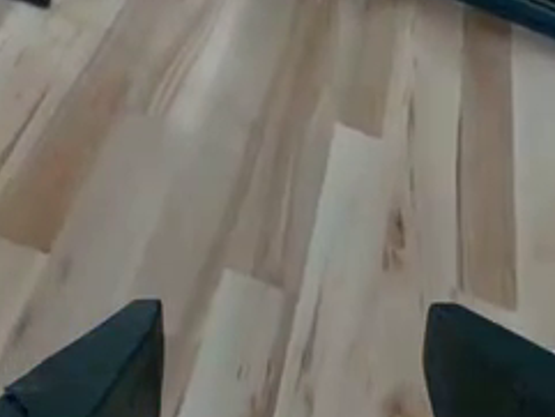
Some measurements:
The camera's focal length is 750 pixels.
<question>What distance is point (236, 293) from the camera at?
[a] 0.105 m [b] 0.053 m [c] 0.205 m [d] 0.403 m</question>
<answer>d</answer>
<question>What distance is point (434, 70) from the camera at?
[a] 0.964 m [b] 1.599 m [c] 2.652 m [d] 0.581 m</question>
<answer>d</answer>
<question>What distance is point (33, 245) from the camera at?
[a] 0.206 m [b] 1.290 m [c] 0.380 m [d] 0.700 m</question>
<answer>c</answer>
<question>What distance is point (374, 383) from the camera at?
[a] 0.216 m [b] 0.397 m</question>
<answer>b</answer>
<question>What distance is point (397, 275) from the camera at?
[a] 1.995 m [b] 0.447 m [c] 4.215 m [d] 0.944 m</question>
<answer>b</answer>
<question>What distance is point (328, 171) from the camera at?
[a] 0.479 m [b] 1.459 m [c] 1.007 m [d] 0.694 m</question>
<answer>a</answer>
